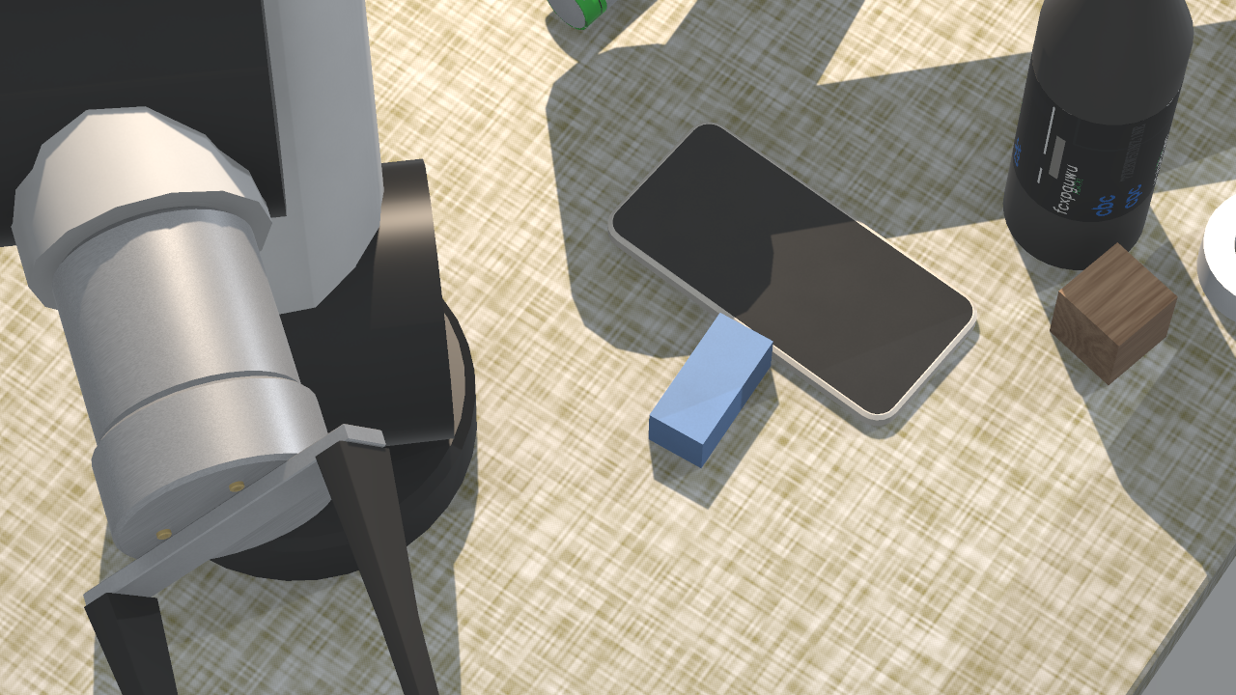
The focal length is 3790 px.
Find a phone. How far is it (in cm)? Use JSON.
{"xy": [793, 272], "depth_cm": 156.1}
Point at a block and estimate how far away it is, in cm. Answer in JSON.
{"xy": [1112, 314], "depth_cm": 152.4}
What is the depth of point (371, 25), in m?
1.63
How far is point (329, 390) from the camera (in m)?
1.41
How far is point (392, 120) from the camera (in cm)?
160.4
